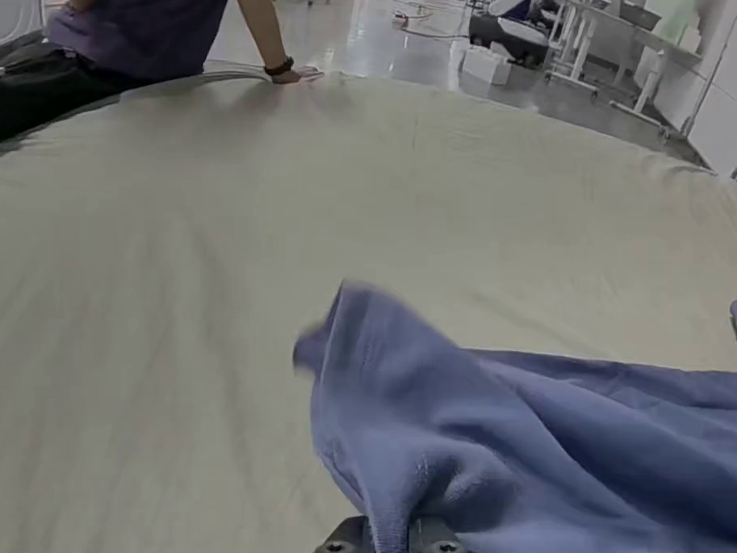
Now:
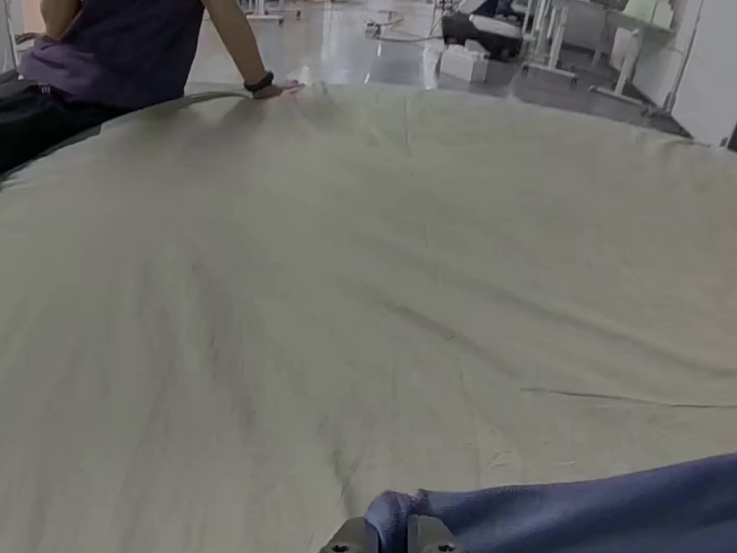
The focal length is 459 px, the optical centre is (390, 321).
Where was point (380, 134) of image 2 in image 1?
[391, 131]
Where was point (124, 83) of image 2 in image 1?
[145, 55]
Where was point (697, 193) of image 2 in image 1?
[696, 220]
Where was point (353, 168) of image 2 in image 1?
[360, 162]
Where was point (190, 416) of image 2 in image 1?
[180, 383]
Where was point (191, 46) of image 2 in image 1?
[214, 25]
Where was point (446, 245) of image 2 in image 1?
[440, 247]
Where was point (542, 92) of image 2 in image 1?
[561, 102]
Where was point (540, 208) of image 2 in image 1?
[537, 220]
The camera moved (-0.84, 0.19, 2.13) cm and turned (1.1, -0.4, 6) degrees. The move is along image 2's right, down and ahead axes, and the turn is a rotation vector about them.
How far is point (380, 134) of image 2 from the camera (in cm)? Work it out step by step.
In image 1: (391, 131)
Lens distortion: too large to triangulate
Estimated depth ~ 68.3 cm
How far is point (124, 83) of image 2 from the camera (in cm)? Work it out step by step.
In image 1: (145, 55)
Lens distortion: too large to triangulate
Estimated depth ~ 62.2 cm
